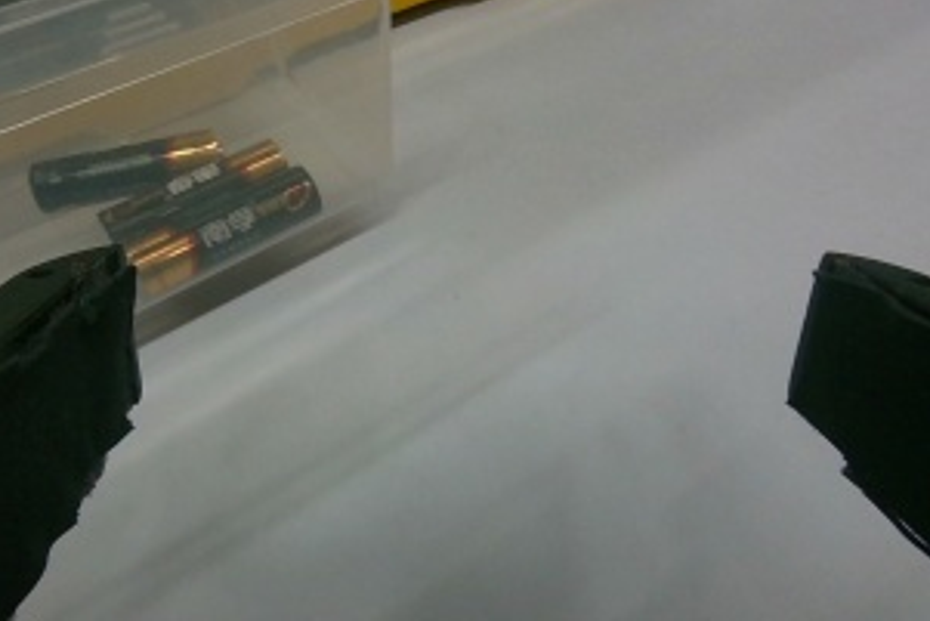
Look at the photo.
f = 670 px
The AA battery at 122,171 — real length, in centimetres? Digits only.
3.8
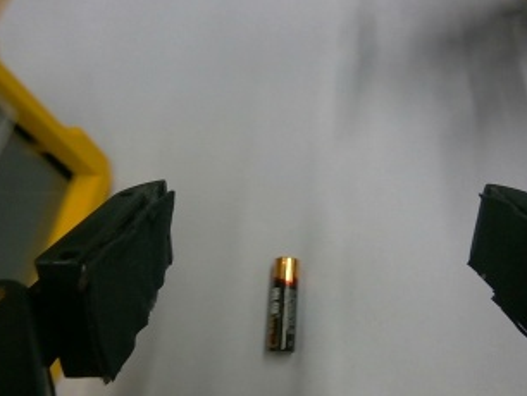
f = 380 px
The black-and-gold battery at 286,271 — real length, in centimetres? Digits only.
4.8
